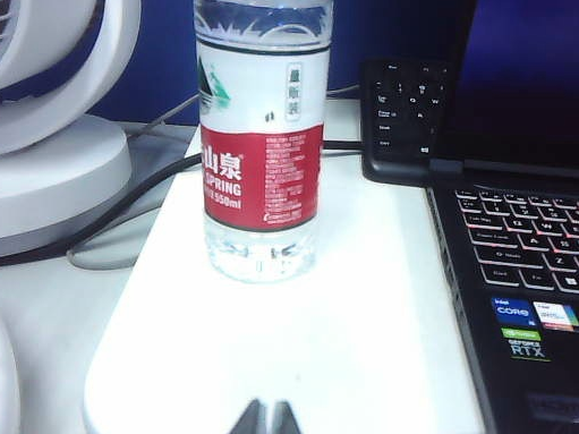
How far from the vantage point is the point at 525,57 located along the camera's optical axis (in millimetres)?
325

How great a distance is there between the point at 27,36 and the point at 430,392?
30.0 centimetres

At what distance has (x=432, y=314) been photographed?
264 mm

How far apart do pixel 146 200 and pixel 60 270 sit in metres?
0.090

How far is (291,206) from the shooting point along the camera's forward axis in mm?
261

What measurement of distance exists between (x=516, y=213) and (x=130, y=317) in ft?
0.770

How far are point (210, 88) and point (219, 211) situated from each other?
0.063 metres

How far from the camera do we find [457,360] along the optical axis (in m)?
0.237

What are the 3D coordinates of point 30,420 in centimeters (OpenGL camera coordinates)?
(-12.8, -10.1, -26.7)

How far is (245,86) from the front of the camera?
0.228m

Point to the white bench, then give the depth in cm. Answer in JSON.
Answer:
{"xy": [333, 347], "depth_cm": 24.3}

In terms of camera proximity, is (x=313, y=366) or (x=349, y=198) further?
(x=349, y=198)

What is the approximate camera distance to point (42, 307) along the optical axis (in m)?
0.340

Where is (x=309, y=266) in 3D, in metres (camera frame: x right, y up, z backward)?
(0.012, -0.028, -0.293)

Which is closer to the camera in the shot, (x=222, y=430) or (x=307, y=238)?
(x=222, y=430)

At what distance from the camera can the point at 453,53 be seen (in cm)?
33.3

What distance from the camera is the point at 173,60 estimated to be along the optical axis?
585 millimetres
